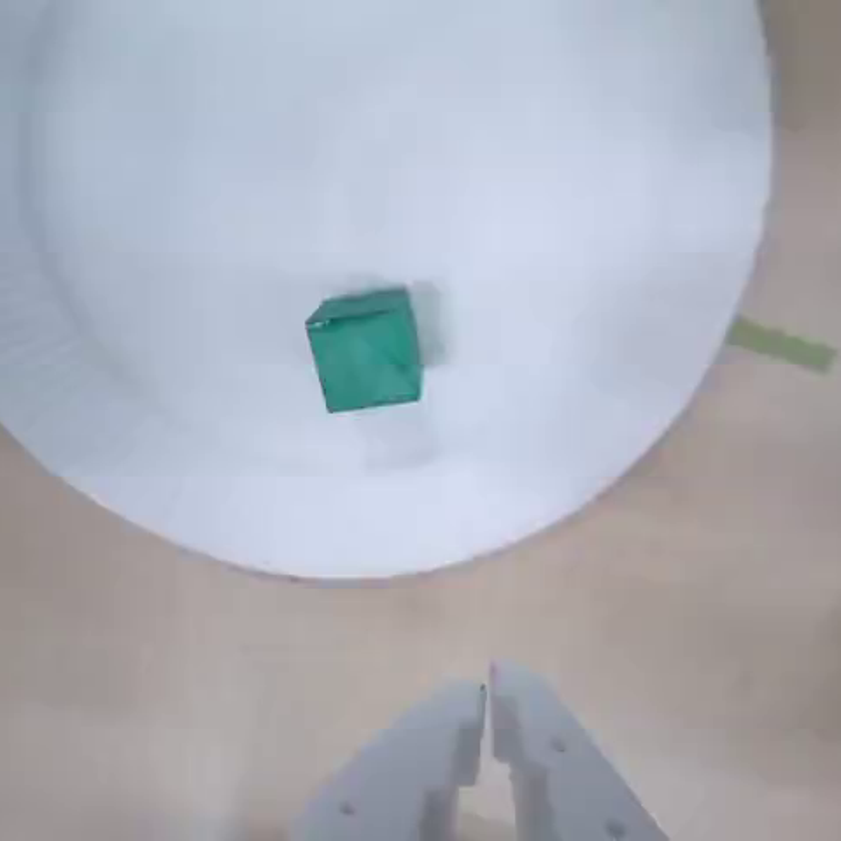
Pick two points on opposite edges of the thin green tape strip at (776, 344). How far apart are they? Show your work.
Real span ≈ 2.5 cm
Endpoints: (731, 329), (832, 363)
Span in pixels = √((832 − 731)² + (363 − 329)²) = 107 px
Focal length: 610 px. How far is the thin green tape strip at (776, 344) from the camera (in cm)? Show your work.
Depth = focal length × real span / span in pixels = 610 × 2.5 / 107 = 14.3 cm
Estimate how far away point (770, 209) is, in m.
0.124
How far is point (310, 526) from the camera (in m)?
0.158
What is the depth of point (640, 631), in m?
0.166
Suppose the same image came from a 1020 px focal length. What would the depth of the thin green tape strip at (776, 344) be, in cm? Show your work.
Depth = focal length × real span / span in pixels = 1020 × 2.5 / 107 = 23.8 cm
